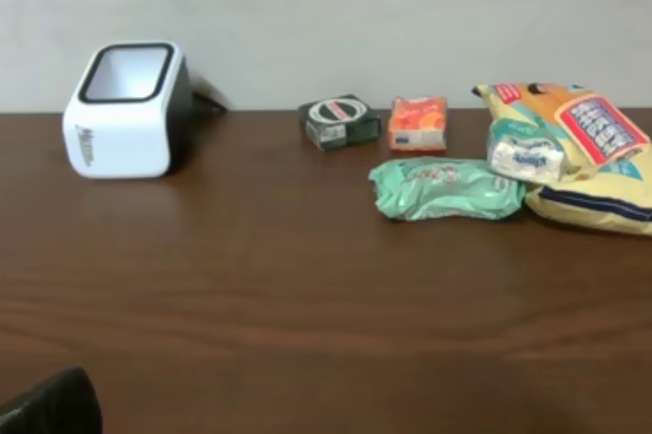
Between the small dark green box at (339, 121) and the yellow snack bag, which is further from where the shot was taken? The small dark green box.
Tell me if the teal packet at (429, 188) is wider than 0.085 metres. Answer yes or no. No.
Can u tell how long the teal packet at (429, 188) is Approx. 0.106 metres.
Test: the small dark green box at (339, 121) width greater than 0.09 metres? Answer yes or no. No.
